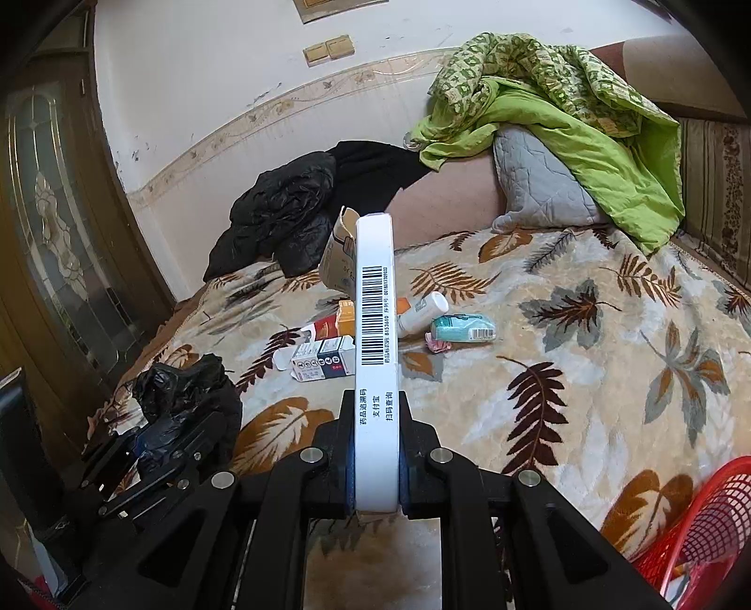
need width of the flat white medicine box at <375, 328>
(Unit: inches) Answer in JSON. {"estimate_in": 0.5}
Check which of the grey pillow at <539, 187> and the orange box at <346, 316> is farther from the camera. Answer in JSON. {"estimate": "grey pillow"}
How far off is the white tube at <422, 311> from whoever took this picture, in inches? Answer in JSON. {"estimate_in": 13.2}
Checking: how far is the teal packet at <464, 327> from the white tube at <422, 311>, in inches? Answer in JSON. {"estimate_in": 2.1}
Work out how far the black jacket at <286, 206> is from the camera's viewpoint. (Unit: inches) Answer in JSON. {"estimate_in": 28.2}
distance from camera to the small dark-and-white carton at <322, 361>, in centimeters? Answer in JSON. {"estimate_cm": 35.2}
